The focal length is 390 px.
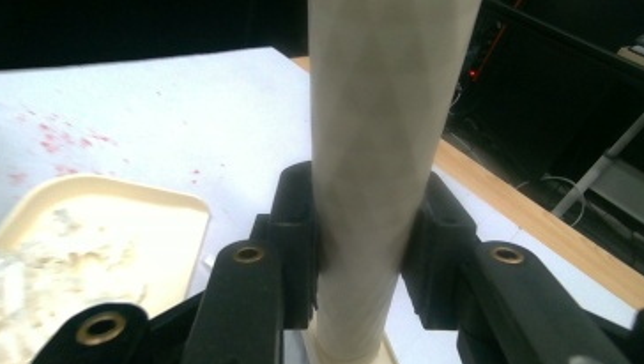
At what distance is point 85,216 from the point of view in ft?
0.833

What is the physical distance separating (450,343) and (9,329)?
250 mm

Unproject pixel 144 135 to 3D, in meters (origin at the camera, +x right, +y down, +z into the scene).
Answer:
(-0.153, -0.040, 0.331)

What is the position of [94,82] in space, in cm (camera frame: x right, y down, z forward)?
(-22.0, -9.7, 37.2)

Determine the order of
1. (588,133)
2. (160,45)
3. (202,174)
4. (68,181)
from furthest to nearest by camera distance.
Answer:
(588,133), (160,45), (202,174), (68,181)

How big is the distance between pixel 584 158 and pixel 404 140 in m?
1.651

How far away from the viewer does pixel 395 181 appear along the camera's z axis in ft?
0.239

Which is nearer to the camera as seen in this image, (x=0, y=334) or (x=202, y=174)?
(x=0, y=334)

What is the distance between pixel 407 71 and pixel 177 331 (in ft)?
0.191

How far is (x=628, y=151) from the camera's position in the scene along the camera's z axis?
4.240ft

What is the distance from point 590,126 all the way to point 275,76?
136.3 centimetres

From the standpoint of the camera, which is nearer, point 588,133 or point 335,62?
point 335,62

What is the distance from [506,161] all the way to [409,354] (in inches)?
66.18

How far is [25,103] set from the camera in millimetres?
324

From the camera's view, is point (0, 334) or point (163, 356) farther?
point (0, 334)

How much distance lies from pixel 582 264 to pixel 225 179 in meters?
0.356

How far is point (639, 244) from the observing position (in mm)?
1524

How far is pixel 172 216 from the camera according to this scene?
0.882ft

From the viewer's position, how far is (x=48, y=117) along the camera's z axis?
0.317 meters

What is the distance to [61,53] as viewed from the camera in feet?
2.482

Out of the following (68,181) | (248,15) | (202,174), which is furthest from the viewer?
(248,15)

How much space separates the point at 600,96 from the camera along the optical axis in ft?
4.353

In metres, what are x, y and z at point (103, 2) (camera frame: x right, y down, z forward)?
(-0.441, -0.363, 0.776)
